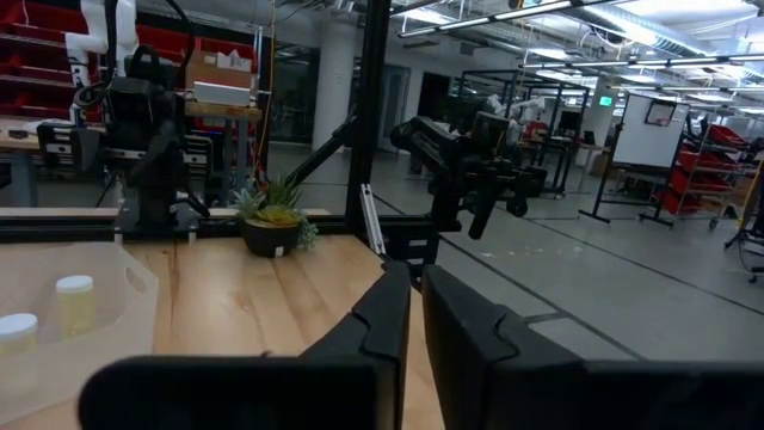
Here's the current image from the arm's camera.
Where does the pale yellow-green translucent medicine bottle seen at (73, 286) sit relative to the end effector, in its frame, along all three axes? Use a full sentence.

Seen from the gripper's frame, the fingertips reach the pale yellow-green translucent medicine bottle seen at (73, 286) by moving 299 millimeters left, 124 millimeters down and 214 millimeters forward.

